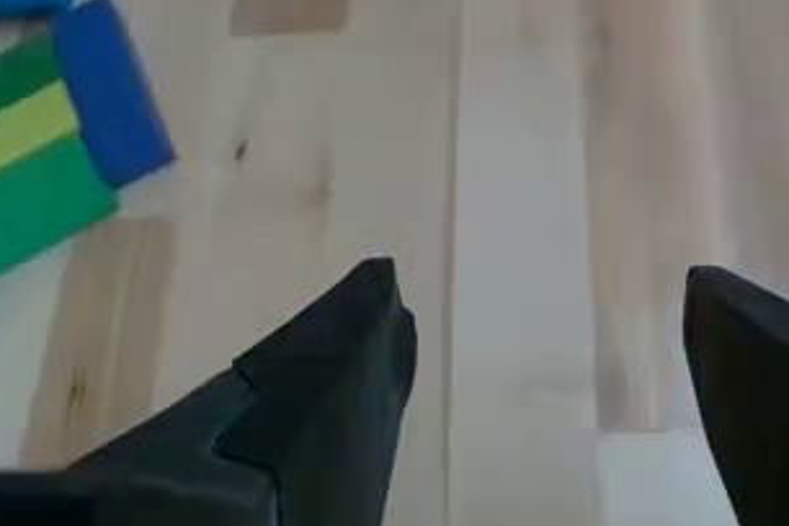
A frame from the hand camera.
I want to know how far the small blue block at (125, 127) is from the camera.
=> 0.289 meters
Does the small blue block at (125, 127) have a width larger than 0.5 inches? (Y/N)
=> Y
